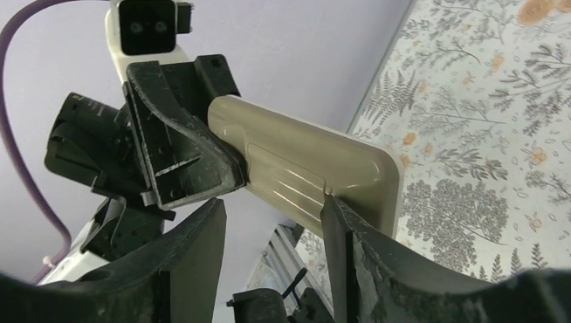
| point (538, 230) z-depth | 0.348 metres |
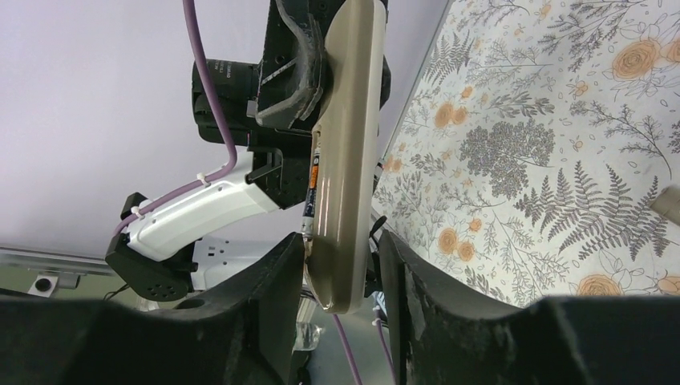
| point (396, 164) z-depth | 0.700 metres |
